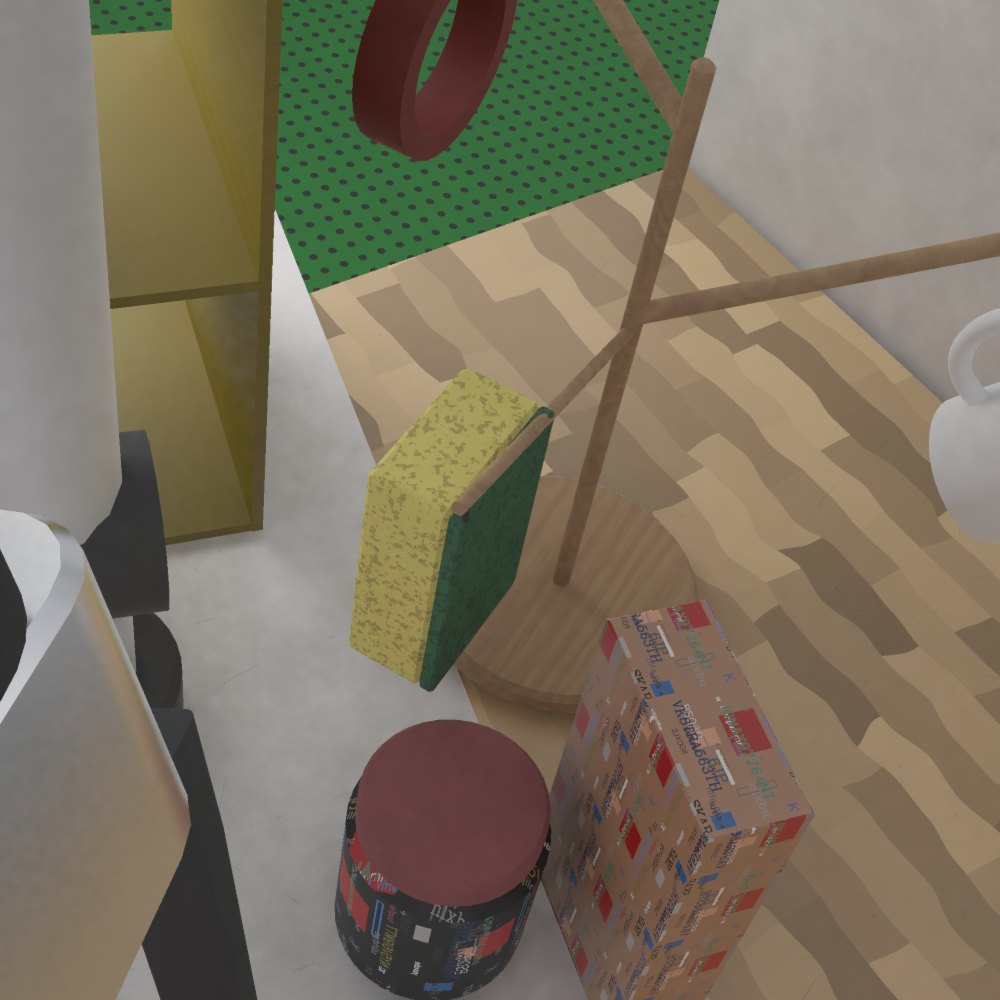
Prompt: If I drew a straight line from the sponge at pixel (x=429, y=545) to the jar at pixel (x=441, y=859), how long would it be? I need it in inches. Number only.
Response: 4.6

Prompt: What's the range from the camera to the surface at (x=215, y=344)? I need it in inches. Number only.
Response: 31.0

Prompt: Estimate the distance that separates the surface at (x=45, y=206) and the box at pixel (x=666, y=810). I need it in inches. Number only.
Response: 11.0

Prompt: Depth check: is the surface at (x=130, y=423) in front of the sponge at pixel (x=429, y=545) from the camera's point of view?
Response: no

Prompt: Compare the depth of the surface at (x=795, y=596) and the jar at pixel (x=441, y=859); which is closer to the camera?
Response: jar at pixel (x=441, y=859)

